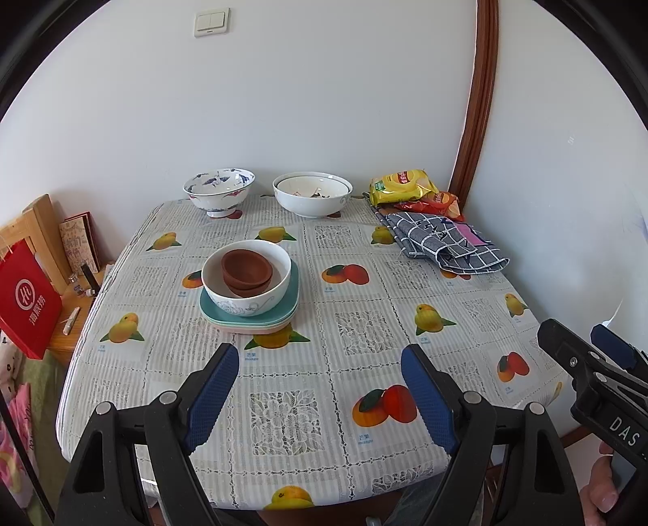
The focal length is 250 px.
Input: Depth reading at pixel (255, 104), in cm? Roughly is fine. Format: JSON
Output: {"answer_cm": 52}
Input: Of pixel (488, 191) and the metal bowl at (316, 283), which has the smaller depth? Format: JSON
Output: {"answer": null}
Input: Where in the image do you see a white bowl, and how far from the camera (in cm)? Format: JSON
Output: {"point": [246, 279], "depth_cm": 33}
